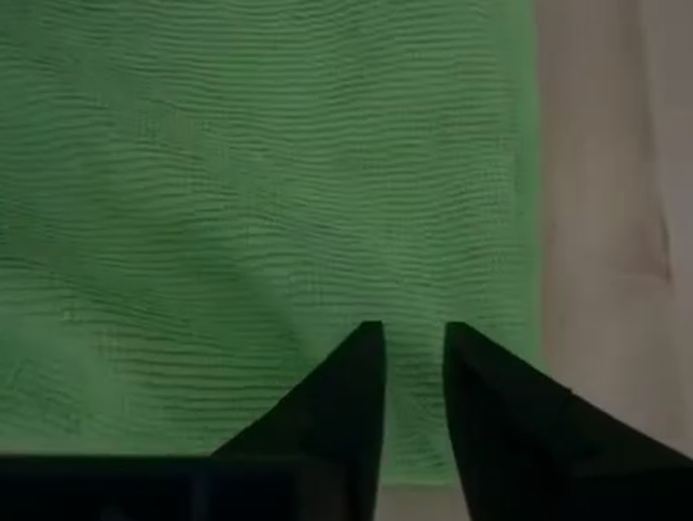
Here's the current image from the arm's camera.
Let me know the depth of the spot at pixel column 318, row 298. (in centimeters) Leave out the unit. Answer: 13.9
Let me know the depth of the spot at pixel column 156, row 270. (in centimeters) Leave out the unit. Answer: 13.8
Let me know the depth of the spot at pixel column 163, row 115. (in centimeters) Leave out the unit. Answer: 14.7
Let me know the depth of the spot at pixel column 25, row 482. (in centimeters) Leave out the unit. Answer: 3.4
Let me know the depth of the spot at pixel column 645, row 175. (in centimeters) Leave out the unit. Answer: 16.5
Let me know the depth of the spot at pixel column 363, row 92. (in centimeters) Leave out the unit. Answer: 15.5
